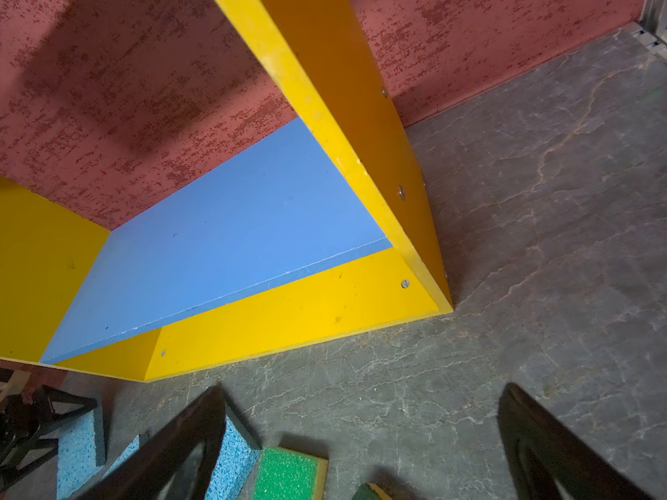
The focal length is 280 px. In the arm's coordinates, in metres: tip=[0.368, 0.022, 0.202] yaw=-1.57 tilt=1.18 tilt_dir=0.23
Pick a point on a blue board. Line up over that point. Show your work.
Blue board: pixel (271, 221)
Where the gripper would land: (468, 442)
Gap right in the image ≈ -0.107 m
Gap up in the image ≈ 0.152 m
Image right, in the arm's axes = (cos(yaw), sin(yaw)) = (cos(-1.57), sin(-1.57)) = (0.001, -1.000)
Image up, in the arm's axes = (-sin(yaw), cos(yaw)) = (1.000, 0.001)
Move = gap right * image right + gap up * image up = -0.107 * (0.001, -1.000) + 0.152 * (1.000, 0.001) = (0.152, 0.107) m
New position = tip + move = (0.368, 0.022) + (0.152, 0.107) = (0.520, 0.129) m
Length of the move = sqrt(0.152^2 + 0.107^2) = 0.186 m
Lined up before the move (within 0.02 m)? 0.186 >= 0.02, so no
